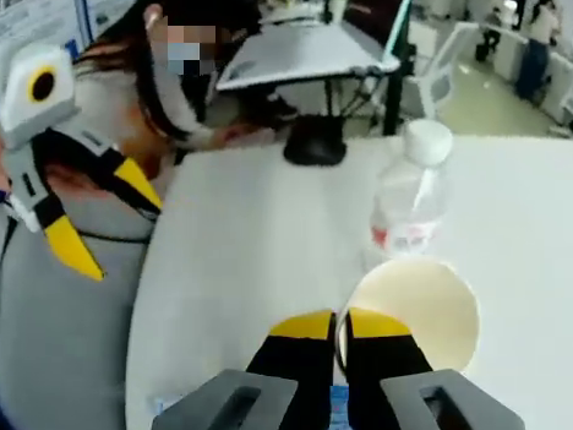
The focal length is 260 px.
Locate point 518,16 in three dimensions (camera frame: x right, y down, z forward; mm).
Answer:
(3062, -2737, 1631)

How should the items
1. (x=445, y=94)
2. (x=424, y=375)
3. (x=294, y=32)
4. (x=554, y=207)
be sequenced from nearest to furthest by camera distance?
(x=424, y=375)
(x=554, y=207)
(x=294, y=32)
(x=445, y=94)

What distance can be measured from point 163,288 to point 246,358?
13.2 centimetres

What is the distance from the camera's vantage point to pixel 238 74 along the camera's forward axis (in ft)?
1.082

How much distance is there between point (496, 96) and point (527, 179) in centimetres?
299.2

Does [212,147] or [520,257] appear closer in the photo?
[520,257]

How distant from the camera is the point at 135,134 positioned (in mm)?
458

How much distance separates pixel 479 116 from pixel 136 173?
2618mm

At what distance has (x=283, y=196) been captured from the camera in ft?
1.159

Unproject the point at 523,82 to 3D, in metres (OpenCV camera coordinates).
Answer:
(2.750, -1.552, 1.796)

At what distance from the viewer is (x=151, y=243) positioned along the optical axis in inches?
12.95

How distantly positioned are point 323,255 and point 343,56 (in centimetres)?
27.6

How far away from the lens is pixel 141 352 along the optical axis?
0.229m

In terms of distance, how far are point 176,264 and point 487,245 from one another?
39.1 centimetres

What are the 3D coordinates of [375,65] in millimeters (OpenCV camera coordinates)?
(111, -197, 287)

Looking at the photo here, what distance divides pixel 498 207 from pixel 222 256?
388 mm

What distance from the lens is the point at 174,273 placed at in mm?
293

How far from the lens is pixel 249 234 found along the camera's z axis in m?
0.319

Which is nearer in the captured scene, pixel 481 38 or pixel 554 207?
pixel 554 207

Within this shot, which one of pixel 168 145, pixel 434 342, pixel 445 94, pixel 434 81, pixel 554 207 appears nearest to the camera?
pixel 434 342

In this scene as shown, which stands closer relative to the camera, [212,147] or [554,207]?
[554,207]

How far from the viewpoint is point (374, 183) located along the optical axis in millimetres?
350

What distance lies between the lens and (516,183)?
309mm
